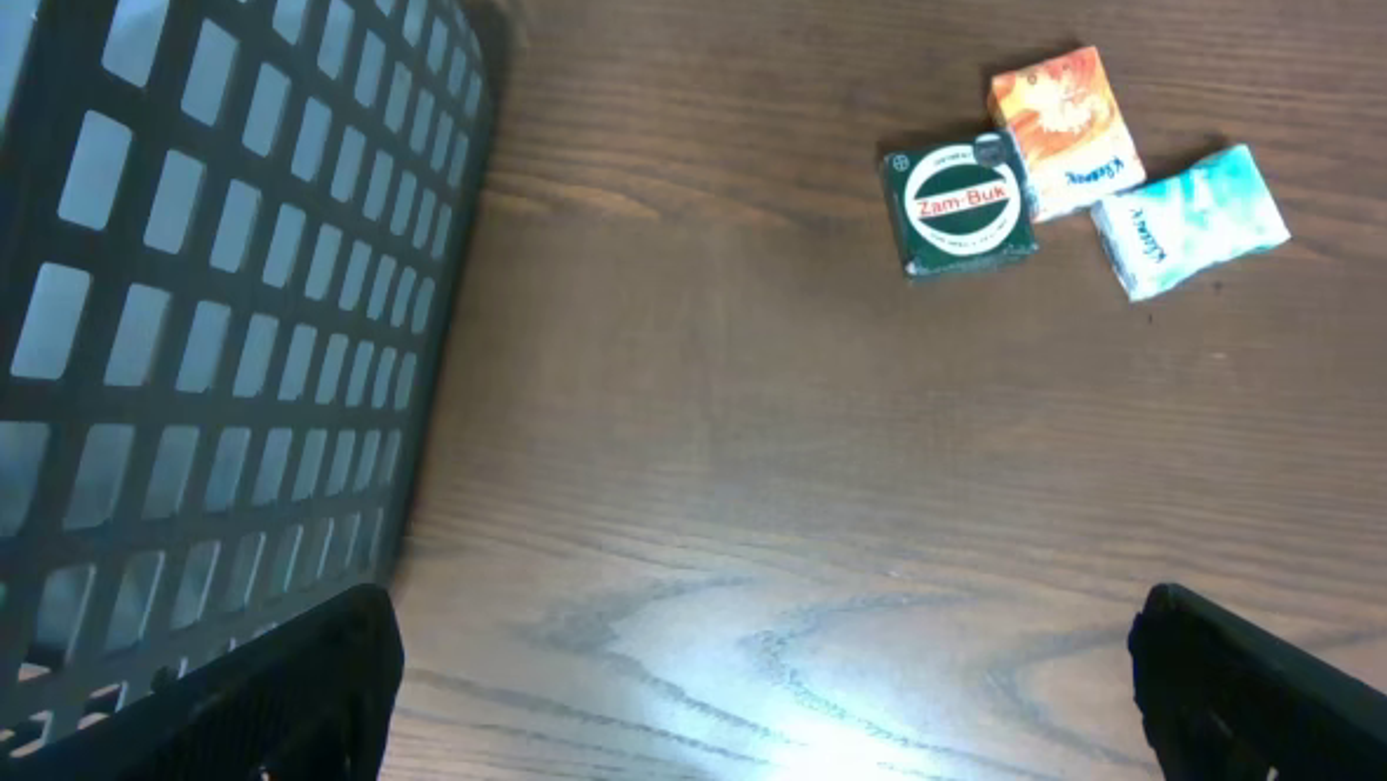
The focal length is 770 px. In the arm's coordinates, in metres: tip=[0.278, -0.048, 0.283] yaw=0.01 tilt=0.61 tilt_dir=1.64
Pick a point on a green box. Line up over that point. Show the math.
Green box: at (957, 182)
Going straight down, the gripper lands at: (782, 512)
Error right in the picture ≈ 0.086 m
Error up in the picture ≈ 0.160 m
Picture right, in the arm's axes = (cos(yaw), sin(yaw)) = (cos(0.01), sin(0.01)) = (1.000, 0.010)
Picture up, in the arm's axes = (-sin(yaw), cos(yaw)) = (-0.010, 1.000)
Move = error right × picture right + error up × picture up = 0.086 × (1.000, 0.010) + 0.160 × (-0.010, 1.000) = (0.084, 0.161) m
New position = tip + move = (0.278, -0.048) + (0.084, 0.161) = (0.362, 0.113) m
Distance to move = √(0.084² + 0.161²) = 0.182 m
Lined up already (within 0.02 m)? 0.182 ≥ 0.02, so no
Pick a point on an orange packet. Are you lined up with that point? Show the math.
Orange packet: at (1052, 99)
Going straight down, the gripper lands at: (782, 512)
Error right in the picture ≈ 0.132 m
Error up in the picture ≈ 0.200 m
Picture right, in the arm's axes = (cos(yaw), sin(yaw)) = (cos(0.01), sin(0.01)) = (1.000, 0.010)
Picture up, in the arm's axes = (-sin(yaw), cos(yaw)) = (-0.010, 1.000)
Move = error right × picture right + error up × picture up = 0.132 × (1.000, 0.010) + 0.200 × (-0.010, 1.000) = (0.130, 0.201) m
New position = tip + move = (0.278, -0.048) + (0.130, 0.201) = (0.408, 0.153) m
Distance to move = √(0.130² + 0.201²) = 0.239 m
Lined up (within 0.02 m)? 0.239 ≥ 0.02, so no
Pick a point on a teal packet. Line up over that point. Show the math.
Teal packet: at (1200, 217)
Going straight down, the gripper lands at: (782, 512)
Error right in the picture ≈ 0.195 m
Error up in the picture ≈ 0.138 m
Picture right, in the arm's axes = (cos(yaw), sin(yaw)) = (cos(0.01), sin(0.01)) = (1.000, 0.010)
Picture up, in the arm's axes = (-sin(yaw), cos(yaw)) = (-0.010, 1.000)
Move = error right × picture right + error up × picture up = 0.195 × (1.000, 0.010) + 0.138 × (-0.010, 1.000) = (0.194, 0.140) m
New position = tip + move = (0.278, -0.048) + (0.194, 0.140) = (0.472, 0.092) m
Distance to move = √(0.194² + 0.140²) = 0.239 m
Lined up already (within 0.02 m)? 0.239 ≥ 0.02, so no
